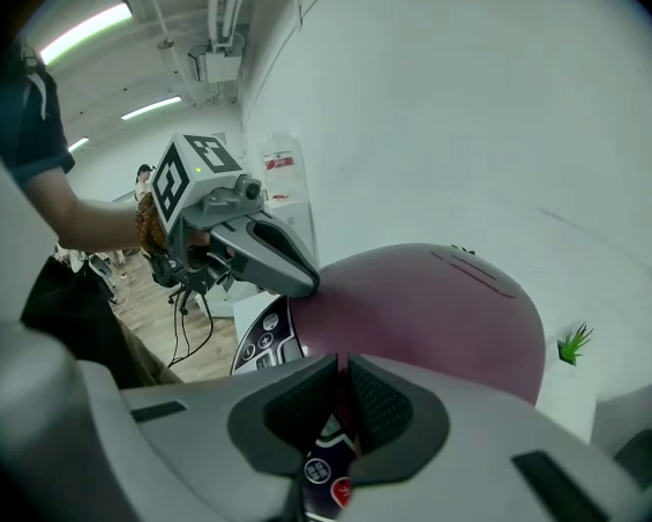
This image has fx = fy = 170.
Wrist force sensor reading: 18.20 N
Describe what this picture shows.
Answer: A wide-angle view past a grey gripper with dark jaws shows a rounded mauve object with a dark panel of round icons, while a person at the left holds another grey gripper, topped by a cube with black-and-white markers, against it in a white-walled room.
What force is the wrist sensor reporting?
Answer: 18.20 N
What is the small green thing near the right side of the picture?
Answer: A small spiky plant
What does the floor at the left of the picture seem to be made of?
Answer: Wood or wood-look planks
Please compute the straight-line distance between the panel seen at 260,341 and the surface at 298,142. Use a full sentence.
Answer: The surface at 298,142 lies at a distance from the panel seen at 260,341 of about 51.7 in.
